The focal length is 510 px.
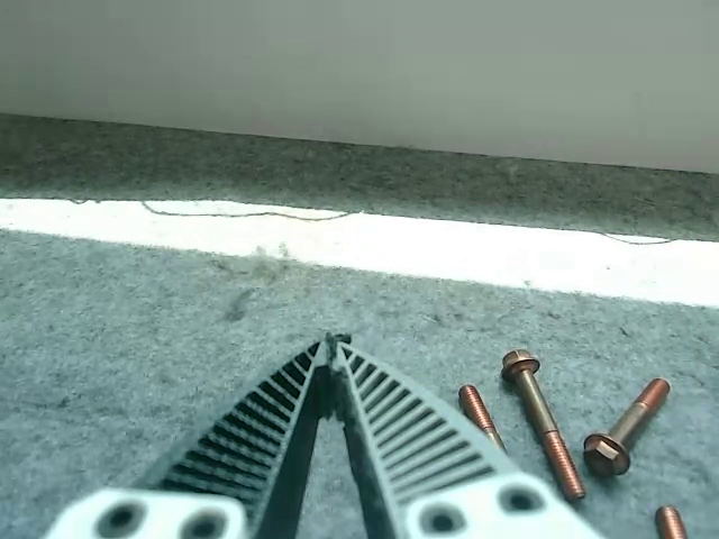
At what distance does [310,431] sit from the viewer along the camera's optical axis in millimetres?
113

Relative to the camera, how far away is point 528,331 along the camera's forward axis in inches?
11.93

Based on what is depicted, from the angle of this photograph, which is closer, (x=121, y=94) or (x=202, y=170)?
(x=202, y=170)

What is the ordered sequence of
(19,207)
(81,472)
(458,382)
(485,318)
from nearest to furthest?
(81,472)
(458,382)
(485,318)
(19,207)

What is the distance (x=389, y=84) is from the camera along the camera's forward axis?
0.435 meters

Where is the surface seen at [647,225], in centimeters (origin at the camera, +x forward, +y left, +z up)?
(40.0, -22.7, 3.4)

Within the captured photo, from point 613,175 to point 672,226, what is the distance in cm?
7.7

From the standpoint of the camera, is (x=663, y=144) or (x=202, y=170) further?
(x=663, y=144)

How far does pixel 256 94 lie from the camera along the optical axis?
446mm

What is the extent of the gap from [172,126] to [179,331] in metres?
0.257

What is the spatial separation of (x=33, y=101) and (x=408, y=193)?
13.84 inches

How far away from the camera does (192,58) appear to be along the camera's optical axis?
1.408 ft

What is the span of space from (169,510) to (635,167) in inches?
19.87

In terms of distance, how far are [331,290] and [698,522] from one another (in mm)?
217

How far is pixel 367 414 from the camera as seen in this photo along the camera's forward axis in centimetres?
10.1

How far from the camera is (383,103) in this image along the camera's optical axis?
44.5 centimetres

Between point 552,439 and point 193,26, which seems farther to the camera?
point 193,26

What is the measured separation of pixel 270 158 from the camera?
43.8 centimetres

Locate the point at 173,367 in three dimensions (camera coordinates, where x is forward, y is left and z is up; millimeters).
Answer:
(265, 97, -52)

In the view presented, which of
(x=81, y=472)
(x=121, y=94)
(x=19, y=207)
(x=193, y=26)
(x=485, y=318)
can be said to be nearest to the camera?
(x=81, y=472)

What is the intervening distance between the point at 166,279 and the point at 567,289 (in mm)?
259

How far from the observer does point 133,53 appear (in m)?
0.428

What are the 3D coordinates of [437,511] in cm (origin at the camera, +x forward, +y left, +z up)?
(7.3, -1.1, -3.5)
